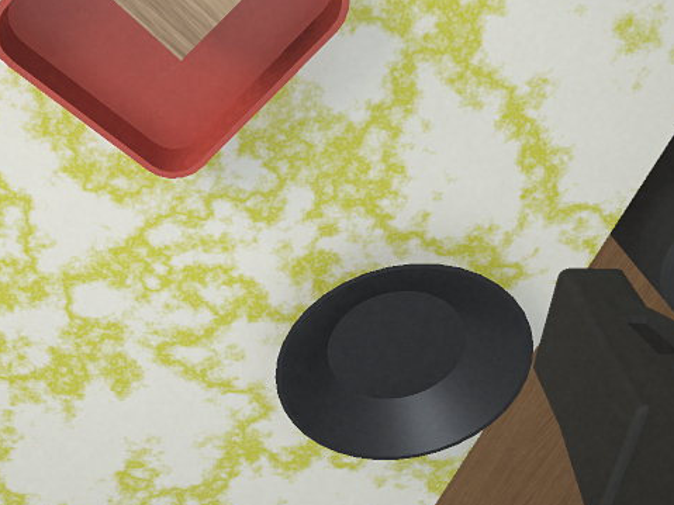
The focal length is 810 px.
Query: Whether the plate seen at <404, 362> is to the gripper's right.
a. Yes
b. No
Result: a.
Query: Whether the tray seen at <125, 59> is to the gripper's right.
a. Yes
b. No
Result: b.
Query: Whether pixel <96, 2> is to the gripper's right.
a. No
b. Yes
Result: a.
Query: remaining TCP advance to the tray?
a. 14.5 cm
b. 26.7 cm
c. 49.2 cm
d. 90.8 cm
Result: b.
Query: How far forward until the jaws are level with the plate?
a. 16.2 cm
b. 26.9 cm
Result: b.
